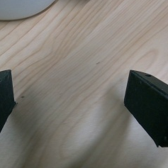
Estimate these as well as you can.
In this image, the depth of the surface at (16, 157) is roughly 8.7 cm.
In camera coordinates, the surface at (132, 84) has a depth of 9.3 cm.
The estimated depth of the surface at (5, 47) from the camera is 11.3 cm.
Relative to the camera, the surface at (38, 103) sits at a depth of 10.1 cm.
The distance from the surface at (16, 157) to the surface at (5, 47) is 8.1 cm.
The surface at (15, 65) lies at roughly 10.9 cm from the camera.
